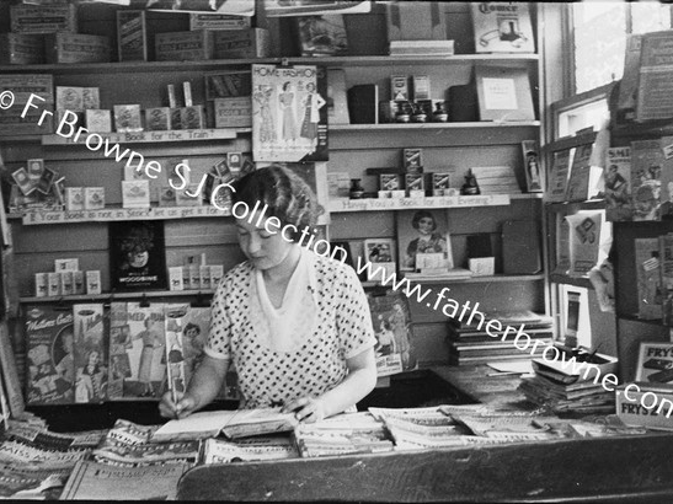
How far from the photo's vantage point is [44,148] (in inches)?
135

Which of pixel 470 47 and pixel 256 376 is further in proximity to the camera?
pixel 470 47

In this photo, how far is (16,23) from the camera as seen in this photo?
10.8 ft

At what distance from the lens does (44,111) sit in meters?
3.39

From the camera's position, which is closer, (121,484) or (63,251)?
(121,484)

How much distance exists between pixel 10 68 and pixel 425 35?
1932 millimetres

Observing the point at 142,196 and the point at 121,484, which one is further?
the point at 142,196

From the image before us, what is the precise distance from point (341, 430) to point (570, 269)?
1.61 m

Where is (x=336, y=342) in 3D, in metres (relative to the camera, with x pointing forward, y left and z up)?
(2.24, 0.00, -0.28)

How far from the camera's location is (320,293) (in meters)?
2.21

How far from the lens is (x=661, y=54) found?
6.66 ft

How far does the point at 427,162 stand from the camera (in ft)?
11.8

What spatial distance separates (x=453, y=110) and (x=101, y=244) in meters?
1.83

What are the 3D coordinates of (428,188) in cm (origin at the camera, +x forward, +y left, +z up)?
(353, -45, 31)

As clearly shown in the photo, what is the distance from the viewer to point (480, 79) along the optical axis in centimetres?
363

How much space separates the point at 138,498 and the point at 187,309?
2055mm

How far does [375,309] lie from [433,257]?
37cm

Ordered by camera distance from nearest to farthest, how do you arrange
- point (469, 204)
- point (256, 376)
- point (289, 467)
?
point (289, 467)
point (256, 376)
point (469, 204)

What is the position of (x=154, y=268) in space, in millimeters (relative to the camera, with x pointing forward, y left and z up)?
(3499, 873, -80)

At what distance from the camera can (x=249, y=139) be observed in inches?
140

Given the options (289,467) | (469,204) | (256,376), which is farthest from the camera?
(469,204)

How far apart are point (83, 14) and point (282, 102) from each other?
108cm

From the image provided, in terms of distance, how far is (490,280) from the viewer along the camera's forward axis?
134 inches
